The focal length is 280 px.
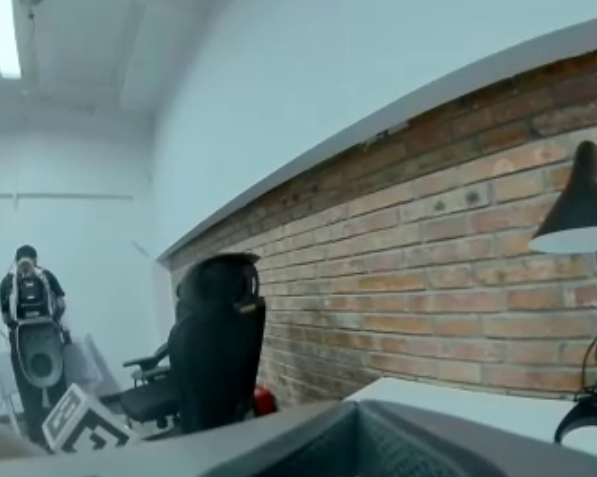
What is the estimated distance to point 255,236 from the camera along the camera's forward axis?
4.458 feet

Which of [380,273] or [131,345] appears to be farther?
[131,345]

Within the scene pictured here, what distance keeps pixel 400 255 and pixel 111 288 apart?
10.635 ft

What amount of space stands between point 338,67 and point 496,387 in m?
0.92

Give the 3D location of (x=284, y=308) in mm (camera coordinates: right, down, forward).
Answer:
(-62, 292, 1151)

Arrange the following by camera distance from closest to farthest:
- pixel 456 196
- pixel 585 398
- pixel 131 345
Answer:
pixel 585 398 < pixel 456 196 < pixel 131 345

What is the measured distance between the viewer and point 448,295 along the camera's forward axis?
58.6cm

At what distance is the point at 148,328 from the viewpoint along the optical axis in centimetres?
293.9

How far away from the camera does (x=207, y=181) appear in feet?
4.99

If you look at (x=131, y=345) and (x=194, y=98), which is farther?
(x=131, y=345)

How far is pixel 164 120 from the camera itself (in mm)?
2746

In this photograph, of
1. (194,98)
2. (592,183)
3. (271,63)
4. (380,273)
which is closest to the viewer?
(592,183)

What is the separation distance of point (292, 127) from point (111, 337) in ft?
10.22

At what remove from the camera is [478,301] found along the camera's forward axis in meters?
0.53

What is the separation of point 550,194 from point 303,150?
0.65m

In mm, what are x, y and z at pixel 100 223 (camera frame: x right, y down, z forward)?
(-2261, -197, 2966)

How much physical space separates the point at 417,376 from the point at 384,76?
0.77 m

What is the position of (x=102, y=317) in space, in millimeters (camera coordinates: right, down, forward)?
(-2175, 809, 2767)

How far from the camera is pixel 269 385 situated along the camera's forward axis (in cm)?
127.4

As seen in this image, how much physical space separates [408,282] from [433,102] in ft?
1.48

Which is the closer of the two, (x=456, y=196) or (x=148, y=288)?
(x=456, y=196)

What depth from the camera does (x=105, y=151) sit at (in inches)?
123.50

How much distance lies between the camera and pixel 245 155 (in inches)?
44.88
